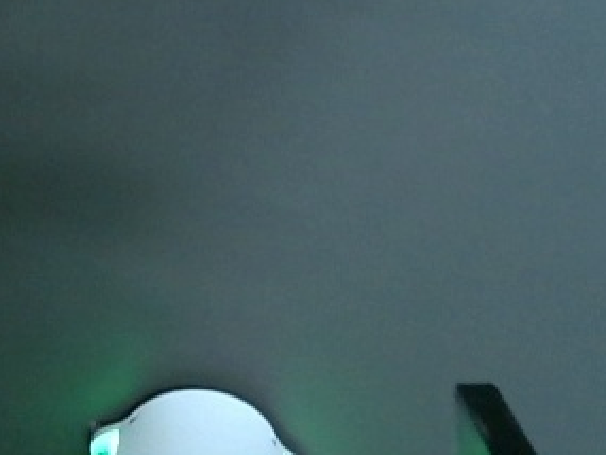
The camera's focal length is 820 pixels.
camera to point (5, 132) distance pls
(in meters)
About 0.617 m from the camera.
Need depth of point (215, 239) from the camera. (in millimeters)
669 mm.
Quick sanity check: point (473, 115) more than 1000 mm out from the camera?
no
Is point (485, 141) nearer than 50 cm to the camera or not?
no
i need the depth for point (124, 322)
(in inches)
Around 27.6 in.
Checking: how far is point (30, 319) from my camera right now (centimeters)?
I'd estimate 69.6 cm.
